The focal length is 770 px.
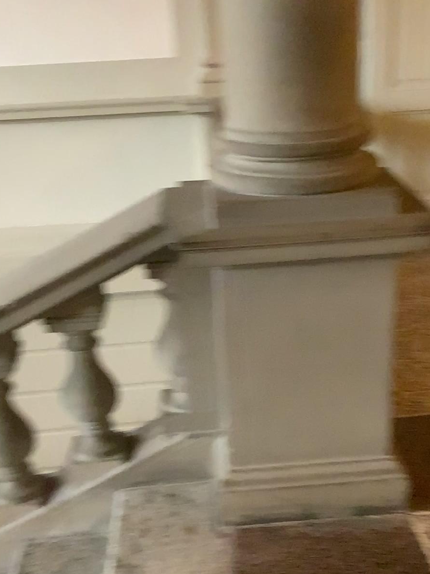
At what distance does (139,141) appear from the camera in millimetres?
4778

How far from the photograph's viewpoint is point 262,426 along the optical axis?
218 centimetres

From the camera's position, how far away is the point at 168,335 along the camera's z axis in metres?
2.40

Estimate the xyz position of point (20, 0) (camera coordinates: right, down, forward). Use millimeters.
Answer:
(-1093, -1610, 4511)

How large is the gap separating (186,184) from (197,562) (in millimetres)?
1063

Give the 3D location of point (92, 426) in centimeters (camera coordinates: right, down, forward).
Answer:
(-39, 45, 245)

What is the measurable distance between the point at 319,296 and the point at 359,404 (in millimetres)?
358

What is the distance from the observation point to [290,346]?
82.3 inches

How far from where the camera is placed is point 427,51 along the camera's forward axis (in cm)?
456

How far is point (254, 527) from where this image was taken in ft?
7.32

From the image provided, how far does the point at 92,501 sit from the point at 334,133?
142cm

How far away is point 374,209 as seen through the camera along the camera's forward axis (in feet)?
6.40

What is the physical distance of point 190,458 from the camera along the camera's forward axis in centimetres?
246

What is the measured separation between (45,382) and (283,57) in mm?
1206

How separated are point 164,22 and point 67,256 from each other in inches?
101

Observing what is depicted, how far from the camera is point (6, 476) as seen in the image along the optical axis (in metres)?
2.55

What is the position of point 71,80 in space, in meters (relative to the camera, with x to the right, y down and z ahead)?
(-0.84, -1.21, 4.63)
